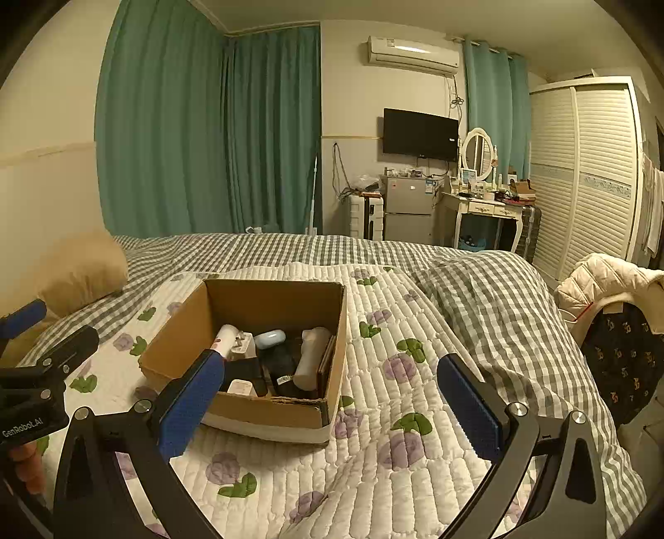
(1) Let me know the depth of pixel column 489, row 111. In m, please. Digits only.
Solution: 1.82
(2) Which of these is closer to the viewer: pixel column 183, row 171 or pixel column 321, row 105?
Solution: pixel column 183, row 171
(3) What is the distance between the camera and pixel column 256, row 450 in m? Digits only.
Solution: 0.25
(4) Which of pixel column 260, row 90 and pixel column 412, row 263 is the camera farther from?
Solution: pixel column 260, row 90
